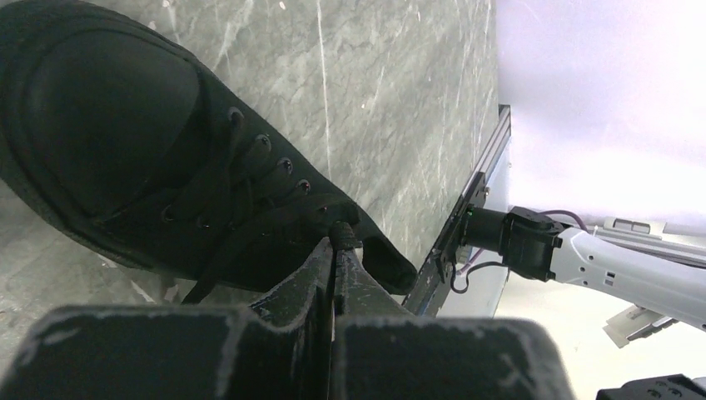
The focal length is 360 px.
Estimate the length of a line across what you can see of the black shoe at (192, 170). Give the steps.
Actual size ≈ 8.2 cm
Edge pixels: (137, 267), (235, 97)
Apparent size = √((235 − 137)² + (267 − 97)²) = 196 px
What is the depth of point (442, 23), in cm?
40.1
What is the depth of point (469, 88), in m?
0.508
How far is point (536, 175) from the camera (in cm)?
79.5
